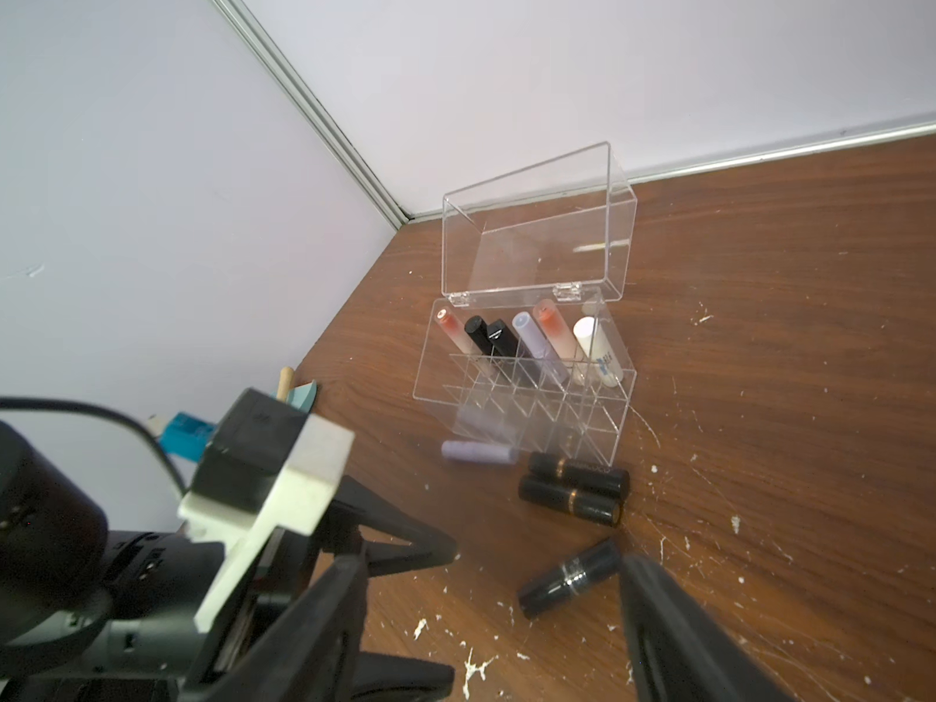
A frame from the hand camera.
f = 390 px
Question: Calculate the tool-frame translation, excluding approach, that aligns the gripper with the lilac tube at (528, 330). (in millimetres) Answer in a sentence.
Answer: The alignment correction needed for the lilac tube at (528, 330) in the gripper frame is 45 millimetres right and 49 millimetres down.

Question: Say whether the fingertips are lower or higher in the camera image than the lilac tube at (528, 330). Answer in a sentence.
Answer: The fingertips are lower in the camera image.

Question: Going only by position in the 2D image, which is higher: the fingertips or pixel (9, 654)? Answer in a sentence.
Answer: The fingertips are higher in the 2D image.

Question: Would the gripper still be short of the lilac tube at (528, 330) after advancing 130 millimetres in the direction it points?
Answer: yes

